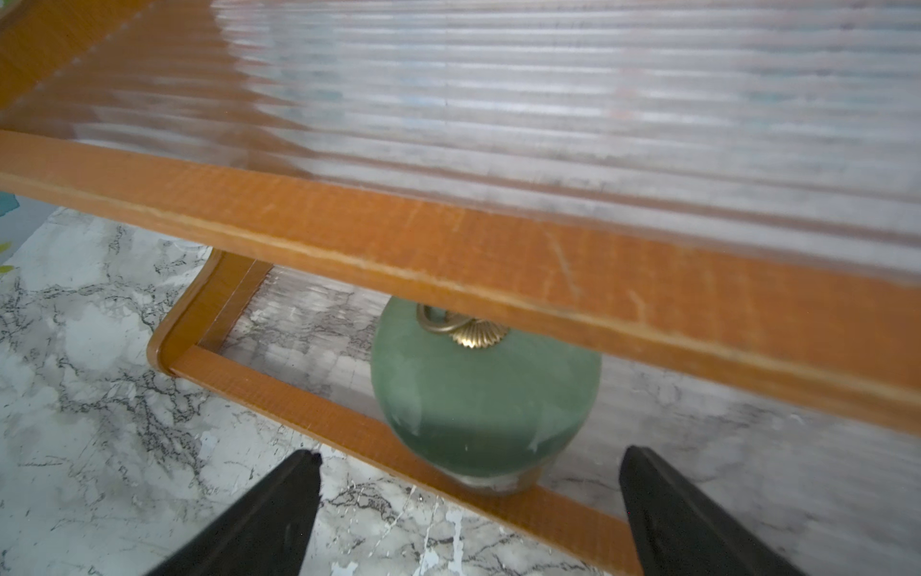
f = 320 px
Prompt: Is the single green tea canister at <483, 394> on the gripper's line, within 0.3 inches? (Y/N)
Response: N

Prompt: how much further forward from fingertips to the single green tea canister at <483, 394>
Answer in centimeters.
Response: 1.0

